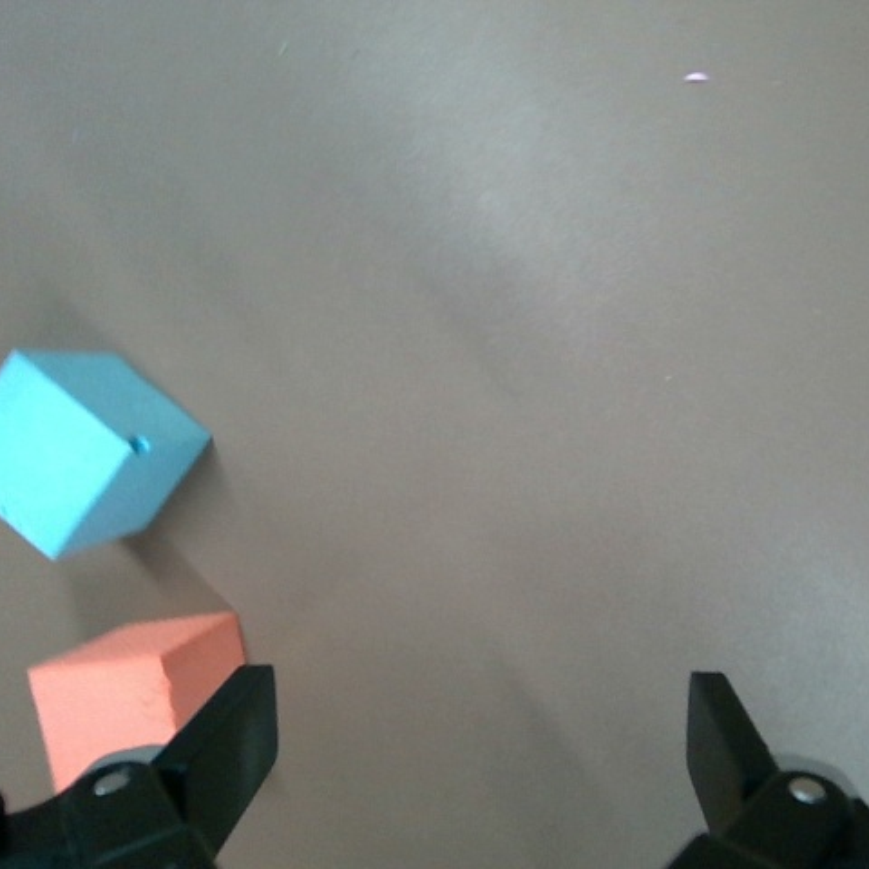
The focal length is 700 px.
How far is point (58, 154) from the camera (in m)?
0.325
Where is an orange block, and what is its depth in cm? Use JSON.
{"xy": [120, 692], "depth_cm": 28.1}
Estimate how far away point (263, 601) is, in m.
0.334
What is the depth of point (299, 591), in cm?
33.1
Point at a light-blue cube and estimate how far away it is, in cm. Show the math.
Location: (73, 448)
Endpoints: (9, 522), (135, 373)
Size in the image = sqrt((135 - 9)^2 + (522 - 373)^2) = 195 px
Actual size ≈ 8.1 cm
Depth = focal length * actual size / size in the image = 700 * 8.1 / 195 = 29.1 cm
